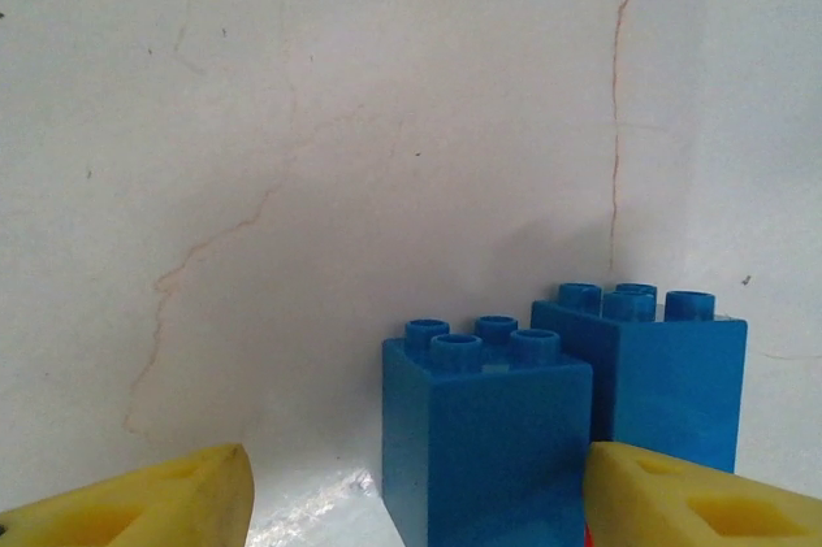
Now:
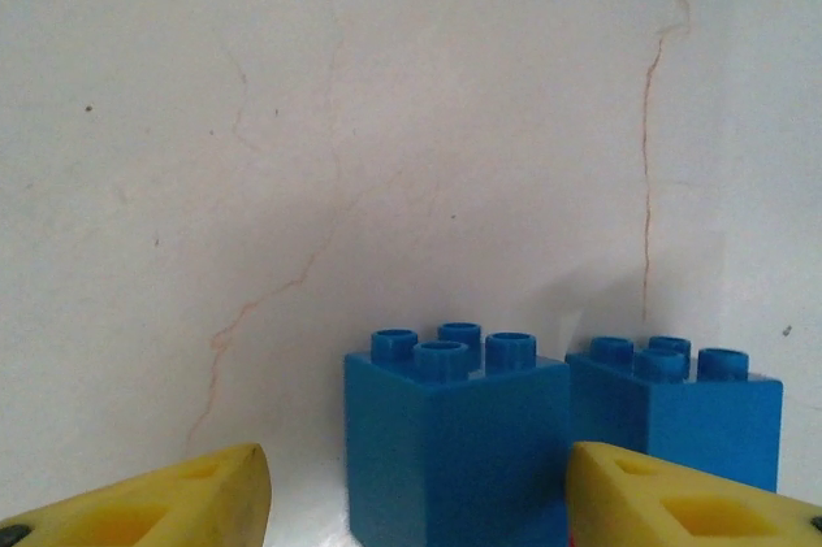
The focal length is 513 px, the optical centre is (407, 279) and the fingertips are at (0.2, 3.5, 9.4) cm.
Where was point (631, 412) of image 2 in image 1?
[600, 352]
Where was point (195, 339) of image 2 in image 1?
[136, 284]
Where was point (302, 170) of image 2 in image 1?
[254, 99]
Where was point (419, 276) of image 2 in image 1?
[379, 218]
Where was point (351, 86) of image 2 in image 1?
[307, 7]
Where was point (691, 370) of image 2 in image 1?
[657, 313]
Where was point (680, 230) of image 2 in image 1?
[649, 175]
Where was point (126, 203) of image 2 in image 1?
[49, 129]
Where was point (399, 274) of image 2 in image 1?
[359, 216]
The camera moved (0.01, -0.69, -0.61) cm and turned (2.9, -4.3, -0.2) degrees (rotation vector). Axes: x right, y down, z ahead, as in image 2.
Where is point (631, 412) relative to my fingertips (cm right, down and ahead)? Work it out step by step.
In image 1: (600, 352)
Lens distortion: small
Corrected for the turn = (600, 352) rotated by (-2.9, 4.3, 0.2) degrees = (647, 382)
Shift in y = 382 - 412 = -30 px
Pixels from centre = 382 - 279 = 103 px
Depth = (focal length × move down - pixels from centre × move ahead) / shift = (513 × (-0.69) - 103 × (-0.61)) / (-30) = (-353.97 - (-62.83)) / (-30) = -291.14 / (-30) = 9.7 cm
Right of the camera = (x - centre x) × depth / focal length = (631 - 407) × 9.7 / 513 = 4.2 cm
Down from the camera = (y - centre y) × depth / focal length = (412 - 279) × 9.7 / 513 = 2.5 cm
Offset = (right, down, depth) - fingertips = (4.2, 2.5, 9.7) - (0.2, 3.5, 9.4) = (4.0, -1.0, 0.3) cm
If I closed now, would that point be between the fingertips? maybe
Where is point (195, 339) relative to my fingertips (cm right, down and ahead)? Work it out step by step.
In image 1: (136, 284)
Lens distortion: small
Corrected for the turn = (136, 284) rotated by (-2.9, 4.3, 0.2) degrees = (183, 309)
Shift in y = 309 - 339 = -30 px
Pixels from centre = 309 - 279 = 30 px
Depth = (focal length × move down - pixels from centre × move ahead) / shift = (513 × (-0.69) - 30 × (-0.61)) / (-30) = (-353.97 - (-18.3)) / (-30) = -335.67 / (-30) = 11.2 cm
Right of the camera = (x - centre x) × depth / focal length = (195 - 407) × 11.2 / 513 = -4.6 cm
Down from the camera = (y - centre y) × depth / focal length = (339 - 279) × 11.2 / 513 = 1.3 cm
Offset = (right, down, depth) - fingertips = (-4.6, 1.3, 11.2) - (0.2, 3.5, 9.4) = (-4.8, -2.2, 1.8) cm
If I closed now, would that point be between the fingertips? no
